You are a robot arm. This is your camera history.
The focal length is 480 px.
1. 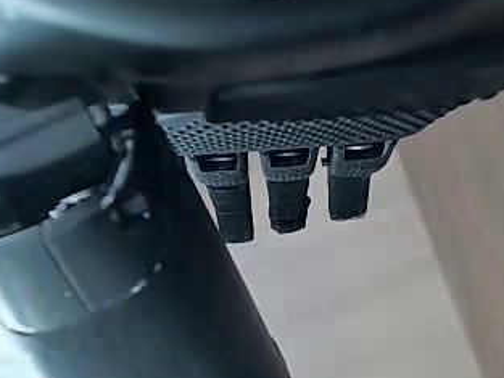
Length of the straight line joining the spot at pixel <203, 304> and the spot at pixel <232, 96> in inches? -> about 1.1 inches
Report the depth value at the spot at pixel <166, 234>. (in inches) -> about 2.5 inches
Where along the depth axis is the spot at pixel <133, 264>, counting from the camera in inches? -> about 2.4 inches
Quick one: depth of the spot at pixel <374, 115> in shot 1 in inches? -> about 2.9 inches
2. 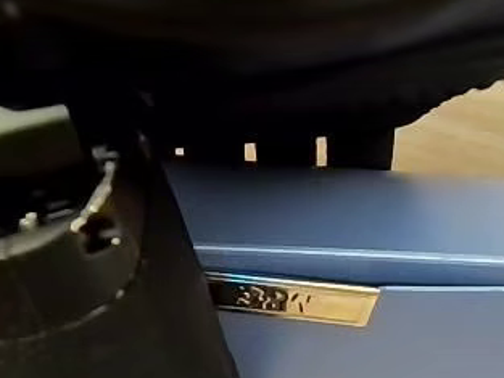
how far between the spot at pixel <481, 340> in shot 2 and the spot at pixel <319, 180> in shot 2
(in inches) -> about 1.5 inches
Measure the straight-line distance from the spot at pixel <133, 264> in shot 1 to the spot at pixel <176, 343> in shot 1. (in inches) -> about 0.5 inches
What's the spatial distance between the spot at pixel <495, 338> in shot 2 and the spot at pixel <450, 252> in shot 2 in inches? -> about 0.7 inches
